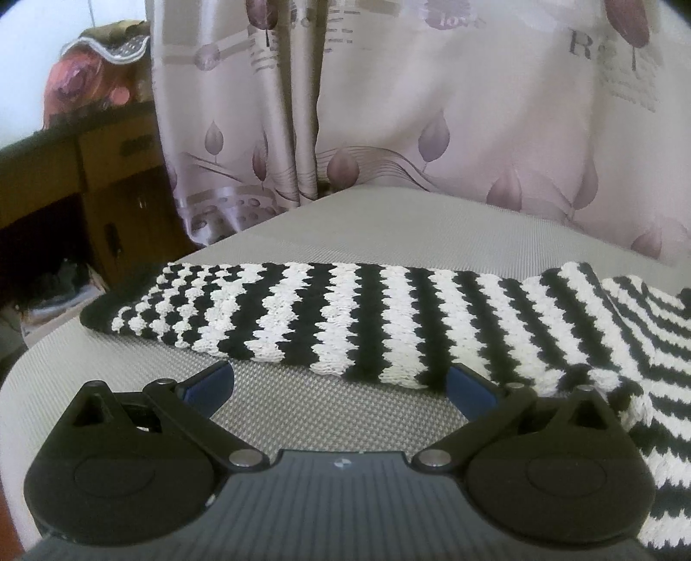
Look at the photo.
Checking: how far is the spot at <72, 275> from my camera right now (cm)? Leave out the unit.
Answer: 68.7
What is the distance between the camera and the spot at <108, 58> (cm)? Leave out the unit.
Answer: 50.9
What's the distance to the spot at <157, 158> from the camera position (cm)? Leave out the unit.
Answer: 65.3
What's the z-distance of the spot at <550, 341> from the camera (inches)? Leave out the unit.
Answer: 7.2
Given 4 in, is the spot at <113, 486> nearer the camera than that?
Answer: Yes
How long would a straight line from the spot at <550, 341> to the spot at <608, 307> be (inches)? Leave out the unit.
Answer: 2.8
